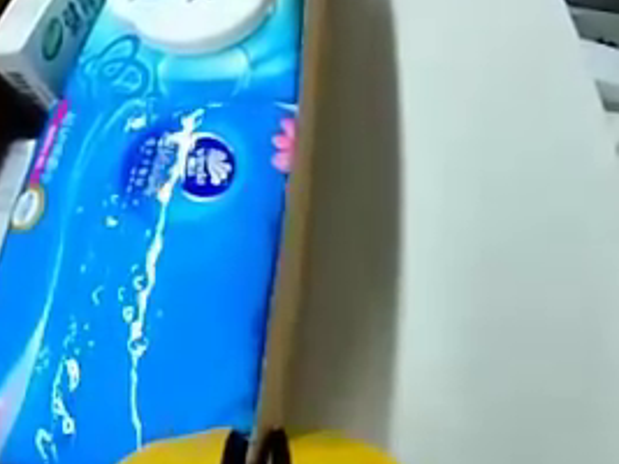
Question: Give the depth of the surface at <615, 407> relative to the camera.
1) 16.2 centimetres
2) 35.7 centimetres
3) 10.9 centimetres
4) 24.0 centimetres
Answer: 1

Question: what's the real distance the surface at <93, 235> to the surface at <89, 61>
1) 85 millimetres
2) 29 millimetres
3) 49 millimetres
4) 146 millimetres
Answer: 1

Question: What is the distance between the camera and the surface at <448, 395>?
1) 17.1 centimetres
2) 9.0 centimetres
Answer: 1

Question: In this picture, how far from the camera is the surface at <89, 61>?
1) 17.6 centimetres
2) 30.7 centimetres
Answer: 1

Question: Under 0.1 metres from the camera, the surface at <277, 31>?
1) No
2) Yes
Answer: 1

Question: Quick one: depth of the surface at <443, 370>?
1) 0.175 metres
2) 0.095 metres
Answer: 1

